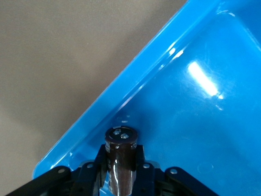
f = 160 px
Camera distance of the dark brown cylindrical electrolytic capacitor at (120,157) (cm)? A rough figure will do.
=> About 13 centimetres
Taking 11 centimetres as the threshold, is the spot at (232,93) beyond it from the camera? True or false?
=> True
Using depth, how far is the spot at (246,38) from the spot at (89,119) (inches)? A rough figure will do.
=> About 5 inches
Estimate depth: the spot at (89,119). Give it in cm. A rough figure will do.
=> About 12 centimetres
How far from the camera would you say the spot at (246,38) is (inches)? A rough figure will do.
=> About 5 inches
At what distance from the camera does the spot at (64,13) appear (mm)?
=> About 127 millimetres
